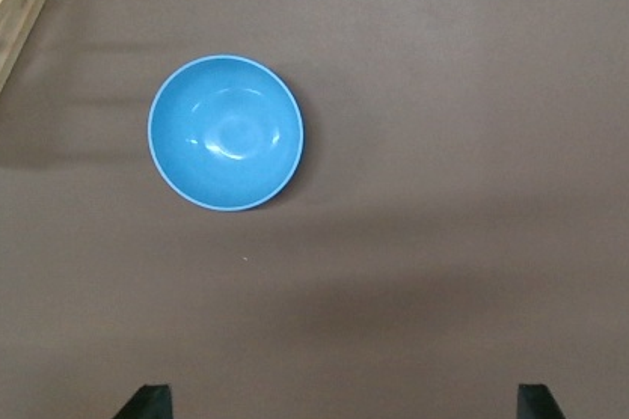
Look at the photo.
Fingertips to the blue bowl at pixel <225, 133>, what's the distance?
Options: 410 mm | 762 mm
410 mm
